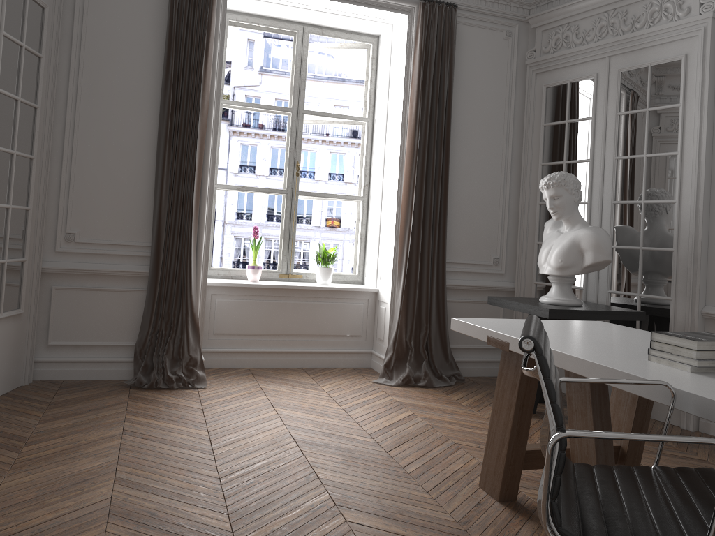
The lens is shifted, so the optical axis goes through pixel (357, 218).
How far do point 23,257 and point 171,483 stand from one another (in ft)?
6.86

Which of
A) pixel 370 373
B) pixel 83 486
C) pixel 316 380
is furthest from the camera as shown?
pixel 370 373

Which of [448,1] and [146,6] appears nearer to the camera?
[146,6]

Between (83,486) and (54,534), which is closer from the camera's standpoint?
(54,534)

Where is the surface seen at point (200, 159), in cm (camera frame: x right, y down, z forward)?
(-115, -43, 449)

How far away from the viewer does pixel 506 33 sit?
17.8ft

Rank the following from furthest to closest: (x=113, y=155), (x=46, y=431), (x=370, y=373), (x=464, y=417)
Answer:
(x=370, y=373) > (x=113, y=155) > (x=464, y=417) > (x=46, y=431)

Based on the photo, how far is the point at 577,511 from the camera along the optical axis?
1.43m

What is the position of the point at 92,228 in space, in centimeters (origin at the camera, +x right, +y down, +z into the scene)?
(-188, 8, 439)

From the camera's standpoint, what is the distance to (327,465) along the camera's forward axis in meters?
3.01

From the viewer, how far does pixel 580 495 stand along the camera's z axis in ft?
5.01

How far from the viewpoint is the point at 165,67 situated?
4.47 metres

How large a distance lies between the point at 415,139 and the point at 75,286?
2.79 metres

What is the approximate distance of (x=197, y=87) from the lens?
4526 mm

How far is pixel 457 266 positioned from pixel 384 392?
1317 millimetres

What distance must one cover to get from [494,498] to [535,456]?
26 centimetres

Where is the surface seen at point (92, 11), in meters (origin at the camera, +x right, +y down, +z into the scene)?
(-1.89, -1.47, 4.40)

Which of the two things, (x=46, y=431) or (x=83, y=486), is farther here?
(x=46, y=431)

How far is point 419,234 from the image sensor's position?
16.4 feet

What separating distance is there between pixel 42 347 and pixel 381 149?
3.08 metres

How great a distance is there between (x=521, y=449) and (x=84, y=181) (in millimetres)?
3388

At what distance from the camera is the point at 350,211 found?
28.1 feet

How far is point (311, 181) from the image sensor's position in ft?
27.9
